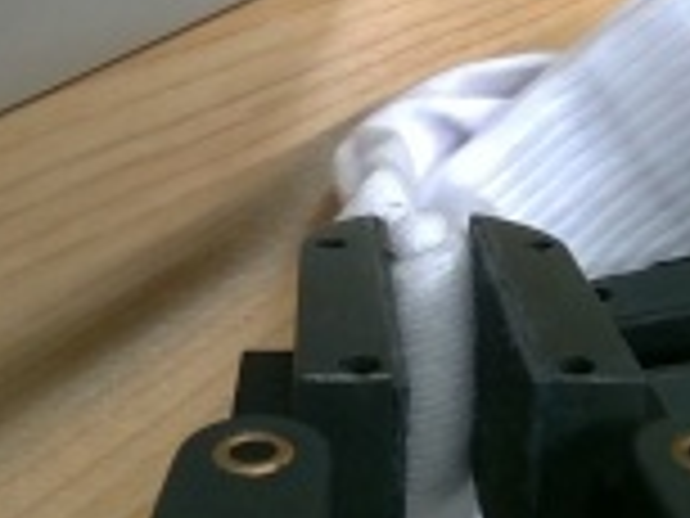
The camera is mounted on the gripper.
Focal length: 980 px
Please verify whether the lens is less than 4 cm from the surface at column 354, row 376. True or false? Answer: False
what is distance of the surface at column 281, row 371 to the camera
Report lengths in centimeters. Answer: 9.5 cm
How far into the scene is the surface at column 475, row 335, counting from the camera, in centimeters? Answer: 10.8 cm
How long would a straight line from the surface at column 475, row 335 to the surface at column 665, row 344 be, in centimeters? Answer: 9.2 cm
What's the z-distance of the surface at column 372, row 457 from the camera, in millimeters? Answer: 81 mm
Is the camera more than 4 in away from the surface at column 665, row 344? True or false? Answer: True
